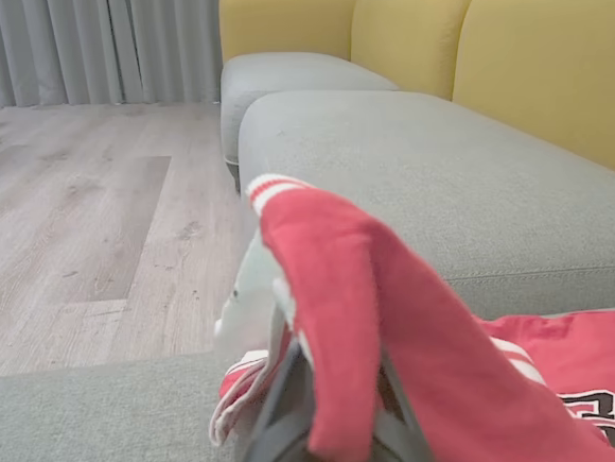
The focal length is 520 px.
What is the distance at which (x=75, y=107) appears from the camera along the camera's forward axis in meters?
3.235

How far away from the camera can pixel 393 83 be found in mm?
1944

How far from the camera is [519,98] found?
3.790 ft

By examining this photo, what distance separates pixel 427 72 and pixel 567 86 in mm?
699

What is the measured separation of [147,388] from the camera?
285 millimetres

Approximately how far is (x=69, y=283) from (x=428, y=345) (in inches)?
47.60

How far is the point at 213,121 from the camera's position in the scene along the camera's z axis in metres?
2.831

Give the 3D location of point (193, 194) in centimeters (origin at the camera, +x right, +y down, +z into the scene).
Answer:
(-37.1, -11.4, 174.7)

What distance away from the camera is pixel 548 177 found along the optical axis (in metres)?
0.670

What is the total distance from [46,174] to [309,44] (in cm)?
133.4

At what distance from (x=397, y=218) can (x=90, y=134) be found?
7.745ft

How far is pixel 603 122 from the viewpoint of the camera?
2.882 ft

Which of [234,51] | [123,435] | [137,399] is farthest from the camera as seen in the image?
[234,51]

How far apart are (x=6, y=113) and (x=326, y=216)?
11.459ft

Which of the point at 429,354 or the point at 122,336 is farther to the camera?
the point at 122,336

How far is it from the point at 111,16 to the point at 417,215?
3.175 meters

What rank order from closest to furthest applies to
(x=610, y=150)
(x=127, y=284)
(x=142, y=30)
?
(x=610, y=150)
(x=127, y=284)
(x=142, y=30)

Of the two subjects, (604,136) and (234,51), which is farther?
(234,51)

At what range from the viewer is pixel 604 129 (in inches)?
34.31

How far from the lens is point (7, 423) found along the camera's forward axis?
0.854ft

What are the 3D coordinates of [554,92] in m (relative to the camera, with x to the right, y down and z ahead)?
(0.481, -0.269, 1.028)

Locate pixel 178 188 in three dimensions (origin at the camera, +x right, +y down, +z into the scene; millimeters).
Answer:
(-434, -139, 1811)

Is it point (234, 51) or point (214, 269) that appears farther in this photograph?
point (234, 51)
